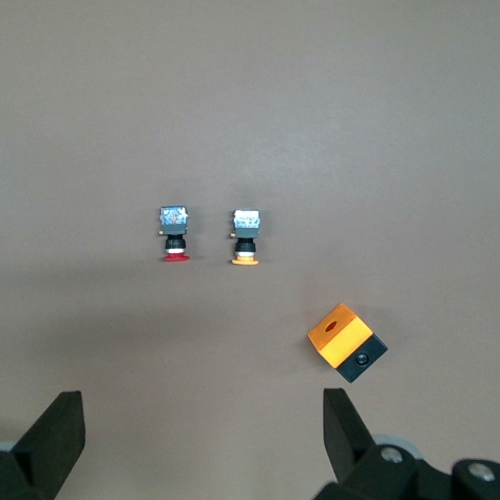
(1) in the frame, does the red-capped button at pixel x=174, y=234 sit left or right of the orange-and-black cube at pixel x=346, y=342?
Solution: left
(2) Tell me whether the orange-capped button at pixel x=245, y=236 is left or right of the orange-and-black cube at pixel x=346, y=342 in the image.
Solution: left
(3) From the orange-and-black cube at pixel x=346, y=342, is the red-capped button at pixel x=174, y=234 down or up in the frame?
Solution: up
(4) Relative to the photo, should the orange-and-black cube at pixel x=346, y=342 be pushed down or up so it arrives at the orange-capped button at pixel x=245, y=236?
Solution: up
